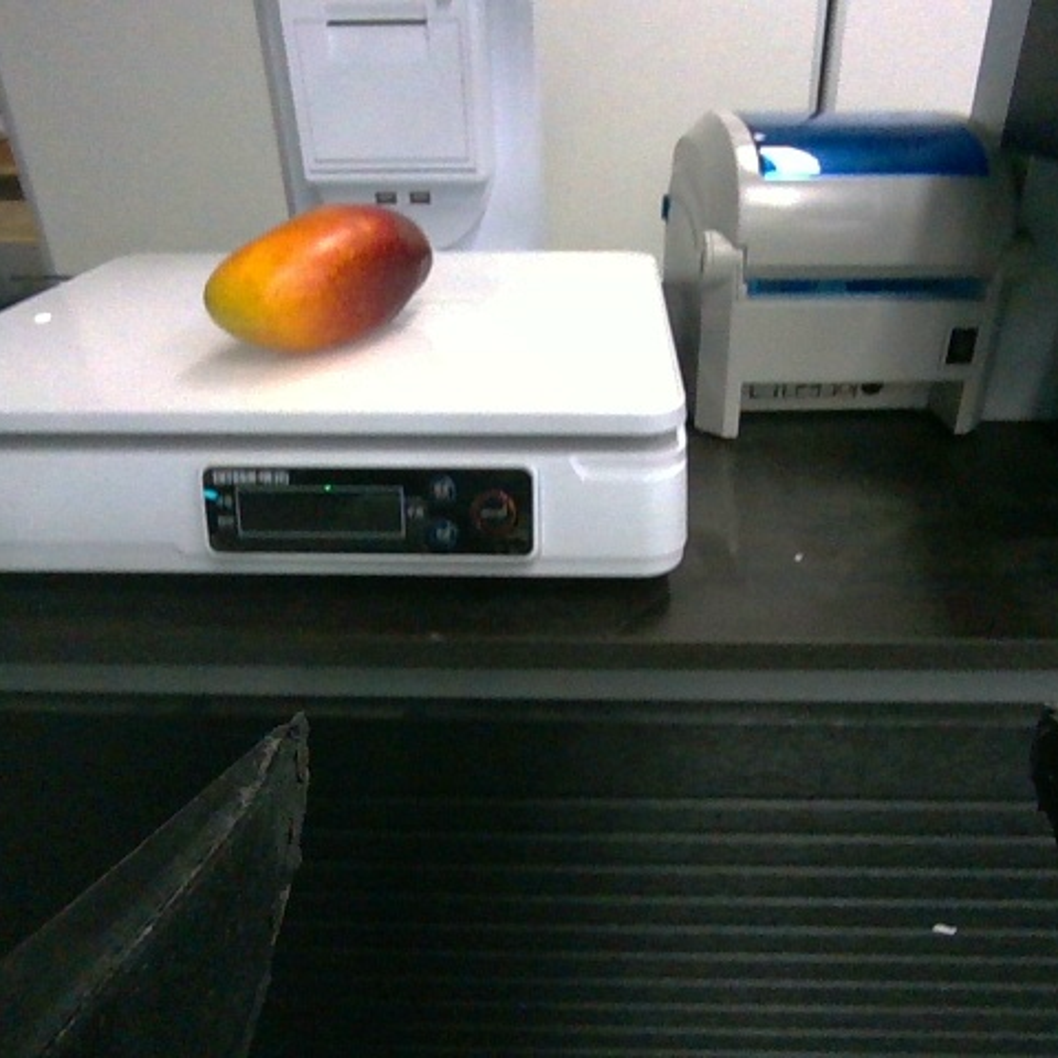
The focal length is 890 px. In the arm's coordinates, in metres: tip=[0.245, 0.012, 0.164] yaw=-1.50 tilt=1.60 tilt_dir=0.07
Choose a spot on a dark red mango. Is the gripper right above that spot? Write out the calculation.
Dark red mango: pixel (322, 274)
Where the gripper would land: below the image
Offset right in the image ~ -0.122 m
Offset up in the image ~ 0.310 m
Image right, in the arm's axes = (cos(yaw), sin(yaw)) = (cos(-1.50), sin(-1.50)) = (0.071, -0.997)
Image up, in the arm's axes = (-sin(yaw), cos(yaw)) = (0.997, 0.071)
Move = offset right * image right + offset up * image up = -0.122 * (0.071, -0.997) + 0.310 * (0.997, 0.071) = (0.300, 0.144) m
Target = tip + move = (0.245, 0.012) + (0.300, 0.144) = (0.545, 0.156) m
Length of the move = sqrt(0.300**2 + 0.144**2) = 0.333 m
Lined up (within 0.02 m)? 0.333 >= 0.02, so no
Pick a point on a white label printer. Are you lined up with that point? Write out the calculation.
White label printer: pixel (849, 265)
Where the gripper would land: below the image
Offset right in the image ~ 0.135 m
Offset up in the image ~ 0.428 m
Image right, in the arm's axes = (cos(yaw), sin(yaw)) = (cos(-1.50), sin(-1.50)) = (0.071, -0.997)
Image up, in the arm's axes = (-sin(yaw), cos(yaw)) = (0.997, 0.071)
Move = offset right * image right + offset up * image up = 0.135 * (0.071, -0.997) + 0.428 * (0.997, 0.071) = (0.436, -0.104) m
Target = tip + move = (0.245, 0.012) + (0.436, -0.104) = (0.681, -0.092) m
Length of the move = sqrt(0.436**2 + (-0.104)**2) = 0.448 m
Lined up (within 0.02 m)? 0.448 >= 0.02, so no
